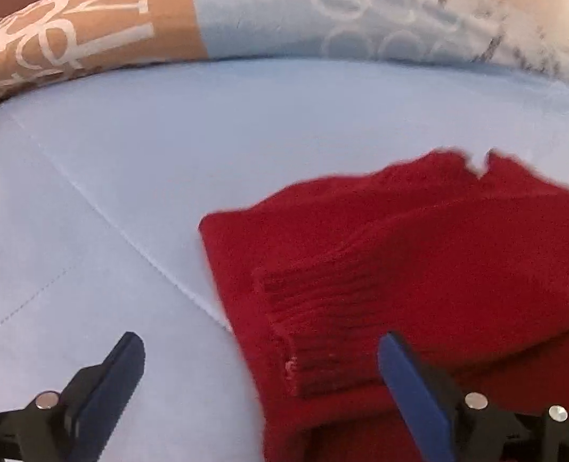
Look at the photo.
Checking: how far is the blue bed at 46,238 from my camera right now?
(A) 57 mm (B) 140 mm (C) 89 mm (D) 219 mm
(D)
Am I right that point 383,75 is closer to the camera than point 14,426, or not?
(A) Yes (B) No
(B)
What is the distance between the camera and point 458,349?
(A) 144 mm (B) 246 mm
(A)
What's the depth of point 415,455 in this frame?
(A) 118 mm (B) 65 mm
(A)
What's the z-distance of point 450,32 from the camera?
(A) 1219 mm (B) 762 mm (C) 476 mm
(C)
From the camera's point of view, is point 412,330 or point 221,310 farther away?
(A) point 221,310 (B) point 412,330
(A)
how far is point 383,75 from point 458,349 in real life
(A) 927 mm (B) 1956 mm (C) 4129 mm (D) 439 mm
(D)
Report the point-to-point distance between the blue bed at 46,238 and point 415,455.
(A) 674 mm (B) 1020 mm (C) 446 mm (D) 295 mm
(D)
